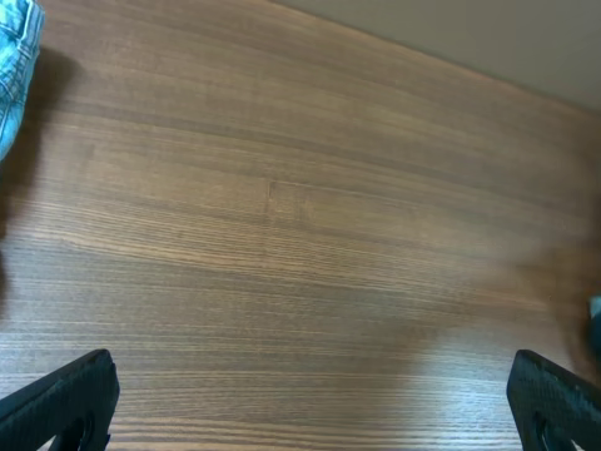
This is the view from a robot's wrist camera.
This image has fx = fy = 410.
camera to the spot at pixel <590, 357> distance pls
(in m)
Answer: The spot at pixel <590, 357> sits about 0.452 m away.
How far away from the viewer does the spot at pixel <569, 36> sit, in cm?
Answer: The spot at pixel <569, 36> sits about 56.5 cm away.
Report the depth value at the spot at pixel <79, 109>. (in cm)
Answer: Close to 38.0 cm.
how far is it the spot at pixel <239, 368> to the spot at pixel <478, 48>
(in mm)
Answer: 560 mm or so.
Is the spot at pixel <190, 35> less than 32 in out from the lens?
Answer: yes
